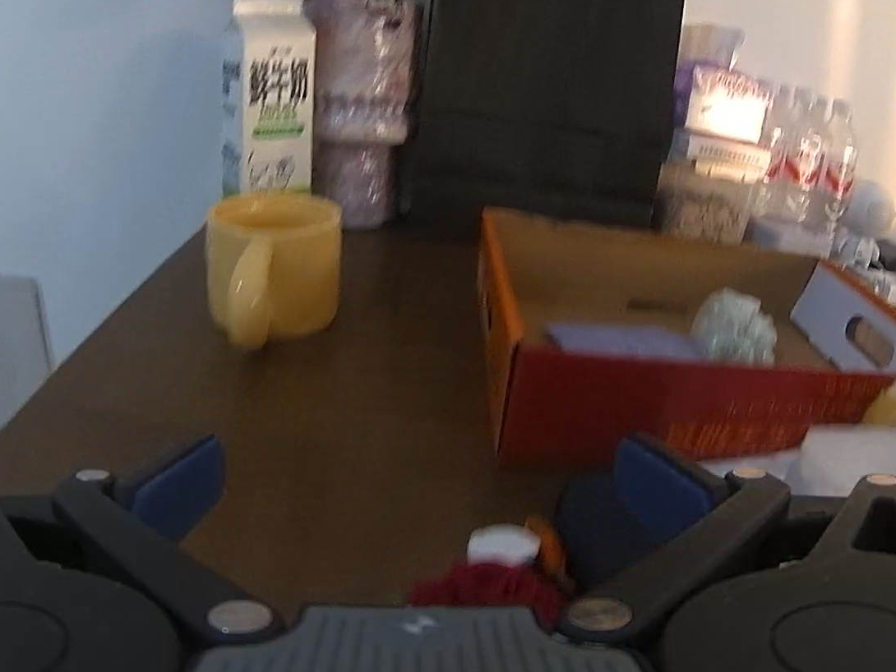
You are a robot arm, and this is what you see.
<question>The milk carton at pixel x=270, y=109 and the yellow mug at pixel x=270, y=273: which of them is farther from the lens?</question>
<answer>the milk carton</answer>
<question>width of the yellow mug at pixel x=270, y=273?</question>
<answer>about 9.3cm</answer>
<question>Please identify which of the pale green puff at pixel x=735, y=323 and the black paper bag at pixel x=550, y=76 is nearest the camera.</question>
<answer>the pale green puff</answer>
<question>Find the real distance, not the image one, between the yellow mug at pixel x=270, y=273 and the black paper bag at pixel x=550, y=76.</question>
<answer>about 36.2cm</answer>
